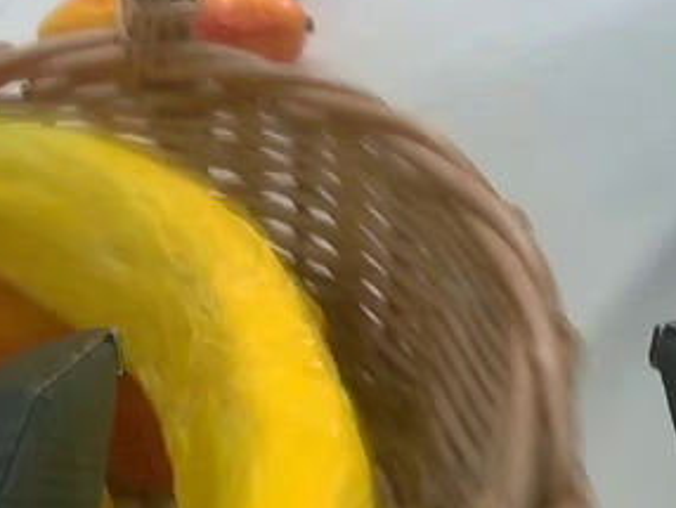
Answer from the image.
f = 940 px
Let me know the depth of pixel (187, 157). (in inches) 9.2 inches
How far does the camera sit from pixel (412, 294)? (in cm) 21.3 centimetres
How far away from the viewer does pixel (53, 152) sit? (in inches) 6.5 inches
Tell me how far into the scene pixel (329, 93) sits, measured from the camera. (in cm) 21.4 centimetres
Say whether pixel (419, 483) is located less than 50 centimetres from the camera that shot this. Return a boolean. true
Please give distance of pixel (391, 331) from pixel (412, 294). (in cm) 1.8 centimetres
